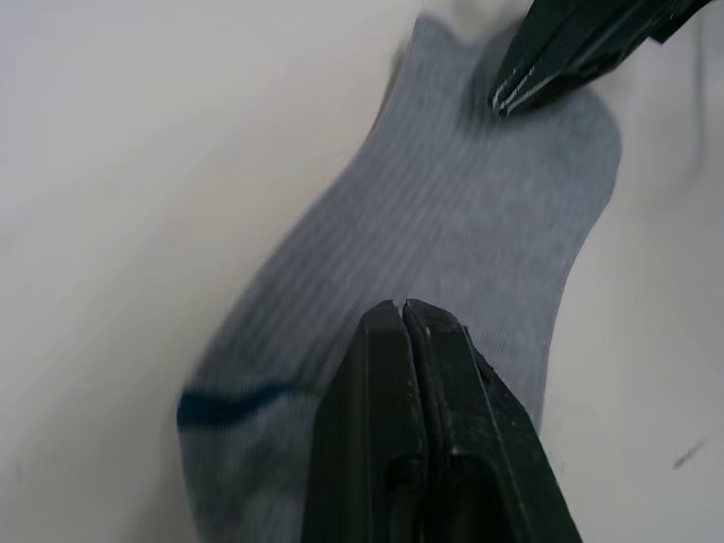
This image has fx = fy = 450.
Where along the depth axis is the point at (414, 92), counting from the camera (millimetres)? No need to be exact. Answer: 138 mm
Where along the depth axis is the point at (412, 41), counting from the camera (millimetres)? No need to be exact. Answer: 148 mm
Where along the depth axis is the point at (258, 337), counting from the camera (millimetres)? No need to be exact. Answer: 97 mm
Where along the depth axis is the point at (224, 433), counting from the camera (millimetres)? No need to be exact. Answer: 87 mm
